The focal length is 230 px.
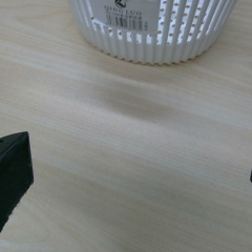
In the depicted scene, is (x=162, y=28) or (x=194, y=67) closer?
(x=162, y=28)

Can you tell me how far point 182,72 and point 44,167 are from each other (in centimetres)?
14.5

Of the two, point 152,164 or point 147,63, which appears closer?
point 152,164

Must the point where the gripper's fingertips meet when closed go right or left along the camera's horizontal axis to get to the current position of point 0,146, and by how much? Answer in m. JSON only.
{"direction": "left", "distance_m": 0.048}

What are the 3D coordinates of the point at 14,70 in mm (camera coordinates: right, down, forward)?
(-109, -54, 219)

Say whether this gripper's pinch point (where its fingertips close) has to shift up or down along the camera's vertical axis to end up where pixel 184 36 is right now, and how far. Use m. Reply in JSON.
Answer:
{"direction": "up", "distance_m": 0.076}

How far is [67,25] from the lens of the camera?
0.783 ft

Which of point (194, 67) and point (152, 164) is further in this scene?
point (194, 67)

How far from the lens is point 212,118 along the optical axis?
0.189 m

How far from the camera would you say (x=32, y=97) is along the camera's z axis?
20.6cm

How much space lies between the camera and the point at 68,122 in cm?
19.4

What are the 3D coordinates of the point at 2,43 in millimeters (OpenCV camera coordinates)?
(-129, -86, 234)

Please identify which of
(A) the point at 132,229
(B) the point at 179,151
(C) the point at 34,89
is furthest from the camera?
(C) the point at 34,89

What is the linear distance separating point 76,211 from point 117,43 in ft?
0.456

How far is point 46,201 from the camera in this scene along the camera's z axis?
0.169 metres

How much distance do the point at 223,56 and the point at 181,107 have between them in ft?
0.224

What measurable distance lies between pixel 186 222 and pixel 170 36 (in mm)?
138

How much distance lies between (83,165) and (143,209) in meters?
0.056

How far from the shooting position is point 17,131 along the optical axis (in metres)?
0.193

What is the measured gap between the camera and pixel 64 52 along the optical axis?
225 millimetres

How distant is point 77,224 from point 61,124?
0.081m

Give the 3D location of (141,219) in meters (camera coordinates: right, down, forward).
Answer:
(0.011, 0.066, 0.161)

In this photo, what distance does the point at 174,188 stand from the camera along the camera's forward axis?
0.169m

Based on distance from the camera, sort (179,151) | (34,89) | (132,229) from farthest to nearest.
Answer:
1. (34,89)
2. (179,151)
3. (132,229)

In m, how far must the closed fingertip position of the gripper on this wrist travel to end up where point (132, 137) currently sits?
0.074

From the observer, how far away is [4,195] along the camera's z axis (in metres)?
0.071

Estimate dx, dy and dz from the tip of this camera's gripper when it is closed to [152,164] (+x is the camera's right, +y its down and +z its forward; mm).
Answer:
(14, 23, 64)
